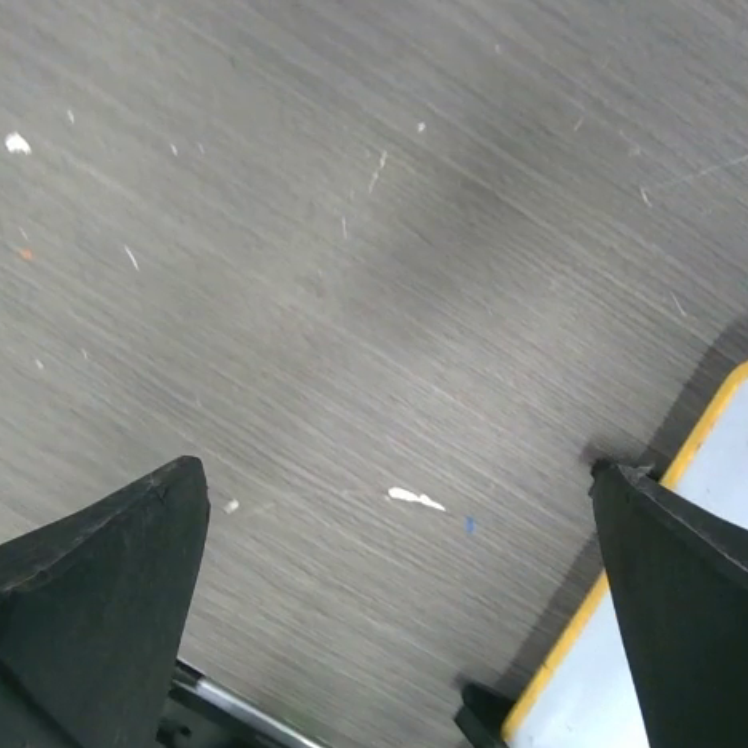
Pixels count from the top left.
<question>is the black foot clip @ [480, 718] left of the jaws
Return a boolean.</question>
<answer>False</answer>
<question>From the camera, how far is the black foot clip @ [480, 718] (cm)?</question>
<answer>34.2 centimetres, roughly.</answer>
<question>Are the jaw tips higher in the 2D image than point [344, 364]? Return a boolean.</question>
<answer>False.</answer>
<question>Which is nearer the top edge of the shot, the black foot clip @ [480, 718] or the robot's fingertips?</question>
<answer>The robot's fingertips are closer to the top edge than the black foot clip @ [480, 718].</answer>
